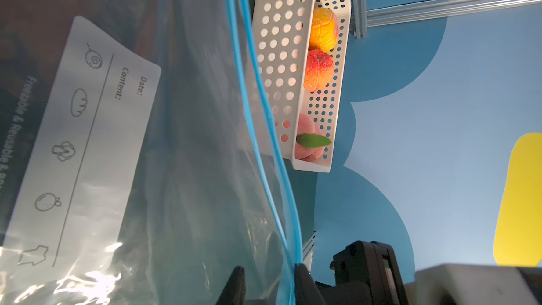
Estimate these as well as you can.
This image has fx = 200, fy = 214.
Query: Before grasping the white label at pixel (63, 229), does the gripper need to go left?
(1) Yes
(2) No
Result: (1)
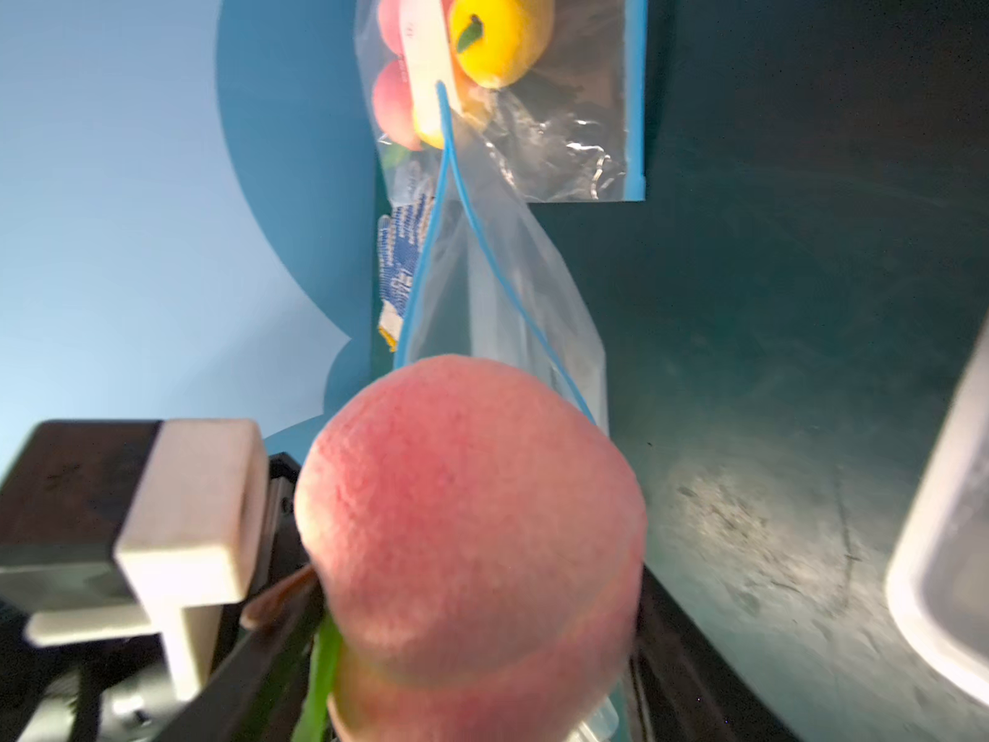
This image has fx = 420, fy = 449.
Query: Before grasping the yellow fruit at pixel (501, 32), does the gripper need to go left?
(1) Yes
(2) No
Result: (2)
